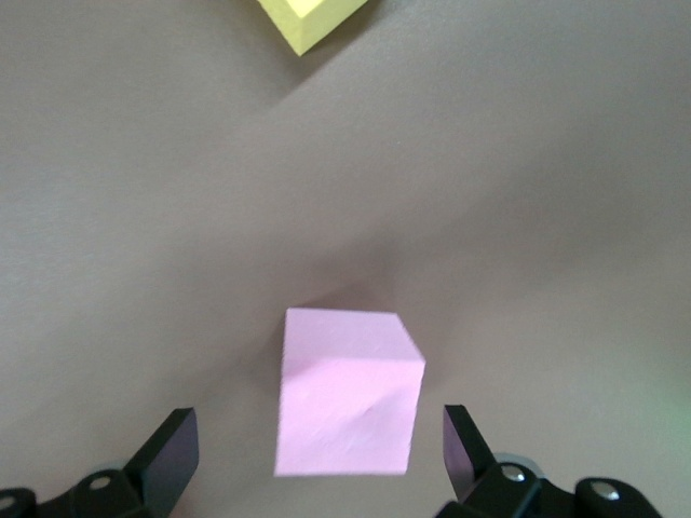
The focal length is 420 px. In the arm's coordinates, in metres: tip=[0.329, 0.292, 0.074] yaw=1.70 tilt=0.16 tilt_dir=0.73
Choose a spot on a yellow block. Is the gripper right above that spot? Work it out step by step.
Yellow block: at (314, 16)
Spot straight below the gripper: (319, 394)
Error right in the picture ≈ 0.003 m
Error up in the picture ≈ 0.147 m
Picture right, in the arm's axes = (cos(yaw), sin(yaw)) = (cos(1.70), sin(1.70)) = (-0.129, 0.992)
Picture up, in the arm's axes = (-sin(yaw), cos(yaw)) = (-0.992, -0.129)
Move = error right × picture right + error up × picture up = 0.003 × (-0.129, 0.992) + 0.147 × (-0.992, -0.129) = (-0.146, -0.016) m
New position = tip + move = (0.329, 0.292) + (-0.146, -0.016) = (0.183, 0.276) m
Length of the move = √((-0.146)² + (-0.016)²) = 0.147 m
Lined up (within 0.02 m)? 0.147 ≥ 0.02, so no
